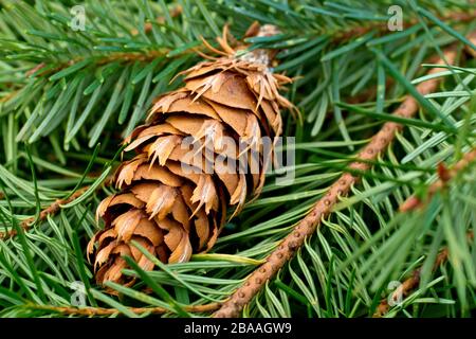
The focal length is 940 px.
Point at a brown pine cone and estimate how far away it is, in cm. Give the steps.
Pixel: (200, 174)
Edge pixels: (103, 282), (274, 28)
Apparent size = sqrt((274 - 103)^2 + (282 - 28)^2) = 306 px
Actual size: about 7.1 cm
Distance = focal length * actual size / apparent size = 940 * 7.1 / 306 = 21.8 cm
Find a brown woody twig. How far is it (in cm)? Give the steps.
Pixel: (327, 202)
Edge pixels: (225, 317), (456, 52)
Apparent size = sqrt((456 - 225)^2 + (317 - 52)^2) = 352 px
Actual size: about 8.4 cm
Distance = focal length * actual size / apparent size = 940 * 8.4 / 352 = 22.4 cm
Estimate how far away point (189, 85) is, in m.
0.23
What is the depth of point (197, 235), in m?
0.22
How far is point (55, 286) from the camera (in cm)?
20.3
